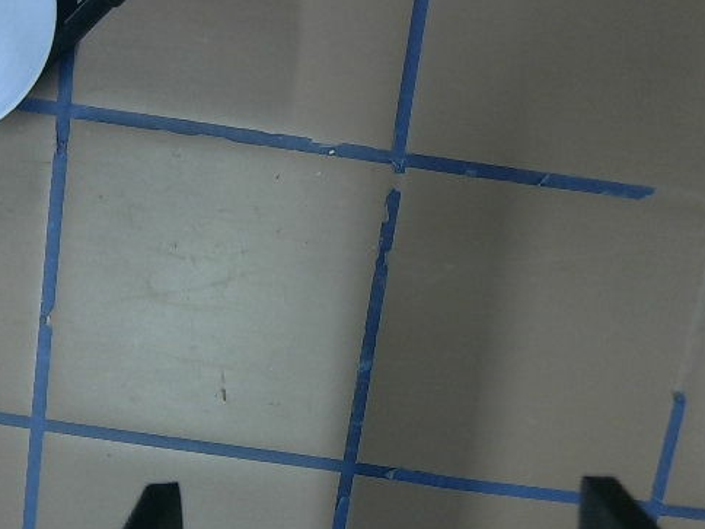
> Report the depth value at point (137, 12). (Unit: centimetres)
The camera is 45.7 centimetres from point (137, 12).
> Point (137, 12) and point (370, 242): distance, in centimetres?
It's about 22.9 centimetres.
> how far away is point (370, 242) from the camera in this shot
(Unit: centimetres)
49.3 centimetres, roughly.
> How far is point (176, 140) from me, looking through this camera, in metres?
About 0.475 metres from the camera.
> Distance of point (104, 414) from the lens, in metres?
The camera is 0.512 metres from point (104, 414).
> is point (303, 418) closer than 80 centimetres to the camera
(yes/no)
Yes
